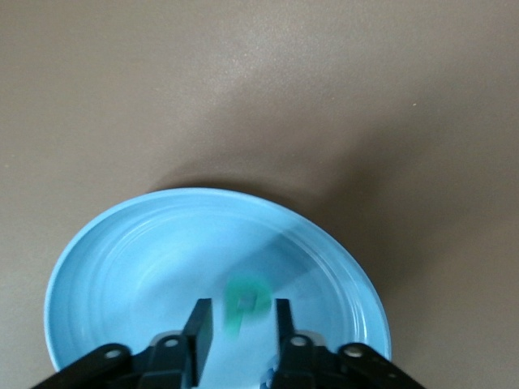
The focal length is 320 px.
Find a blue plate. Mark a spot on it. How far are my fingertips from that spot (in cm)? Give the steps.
Where the fingertips would meet: pixel (242, 316), depth ≈ 16.4 cm
Blue plate: pixel (130, 277), depth ≈ 18.5 cm
Ahead = object depth - fingertip depth = 18.5 - 16.4 = 2.1 cm
Right of the fingertips ≈ -6.7 cm
Down from the fingertips ≈ -1.5 cm
Distance = √(ahead² + right² + down²) = √(2.1² + (-6.7)² + (-1.5)²) = 7.2 cm
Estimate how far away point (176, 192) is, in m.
0.15
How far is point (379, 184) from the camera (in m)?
0.17
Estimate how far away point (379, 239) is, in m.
0.18
